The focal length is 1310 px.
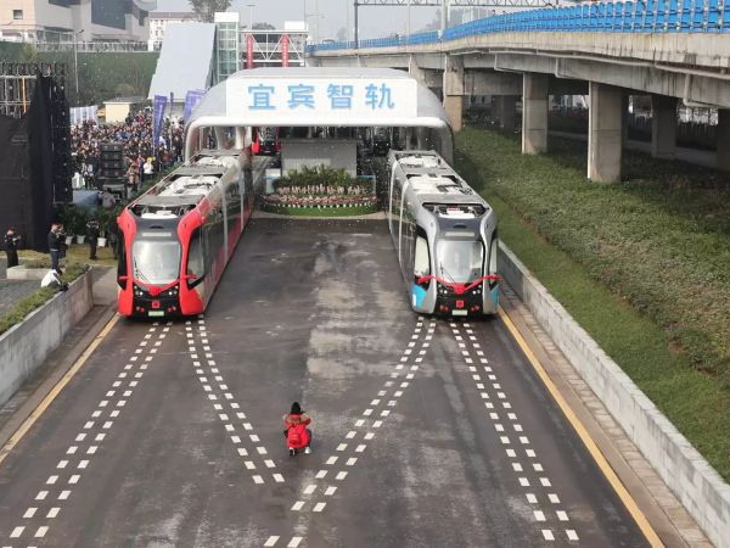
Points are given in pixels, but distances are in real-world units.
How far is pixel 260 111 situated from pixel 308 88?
226 cm

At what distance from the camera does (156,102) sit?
70.3 m

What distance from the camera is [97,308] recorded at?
3696cm

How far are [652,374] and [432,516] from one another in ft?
25.5

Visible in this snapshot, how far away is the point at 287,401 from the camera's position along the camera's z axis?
27.5 meters

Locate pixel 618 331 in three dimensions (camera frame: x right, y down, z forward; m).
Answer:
(5.80, 1.32, 30.27)

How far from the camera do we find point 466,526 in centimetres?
2043

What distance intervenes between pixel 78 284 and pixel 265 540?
1730 centimetres

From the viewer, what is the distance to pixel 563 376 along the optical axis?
29.8 m

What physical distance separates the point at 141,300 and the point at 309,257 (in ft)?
38.7

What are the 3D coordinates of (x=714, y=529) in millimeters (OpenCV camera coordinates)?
(5197, 3792, 19728)

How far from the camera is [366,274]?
4205 cm

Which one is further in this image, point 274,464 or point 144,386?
point 144,386

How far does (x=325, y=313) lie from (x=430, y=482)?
1406 centimetres

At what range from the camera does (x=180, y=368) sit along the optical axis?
3023 cm

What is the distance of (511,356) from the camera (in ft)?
104

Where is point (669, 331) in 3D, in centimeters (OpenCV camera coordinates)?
(661, 126, 2876)

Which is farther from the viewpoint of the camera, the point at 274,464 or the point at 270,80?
the point at 270,80

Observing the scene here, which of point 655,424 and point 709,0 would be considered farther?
point 709,0

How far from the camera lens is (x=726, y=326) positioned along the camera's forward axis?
1096 inches

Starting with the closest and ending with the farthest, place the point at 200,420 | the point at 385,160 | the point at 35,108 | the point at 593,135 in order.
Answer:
the point at 200,420 < the point at 35,108 < the point at 593,135 < the point at 385,160

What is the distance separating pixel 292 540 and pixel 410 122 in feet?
125

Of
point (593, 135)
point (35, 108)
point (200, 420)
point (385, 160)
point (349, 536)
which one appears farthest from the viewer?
point (385, 160)
